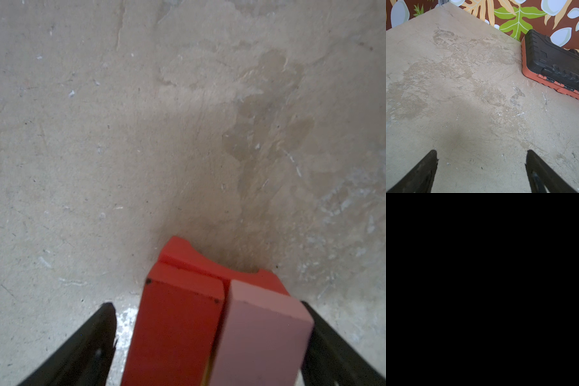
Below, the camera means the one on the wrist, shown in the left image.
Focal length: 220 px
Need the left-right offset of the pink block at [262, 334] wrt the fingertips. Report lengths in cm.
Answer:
2.2 to the right
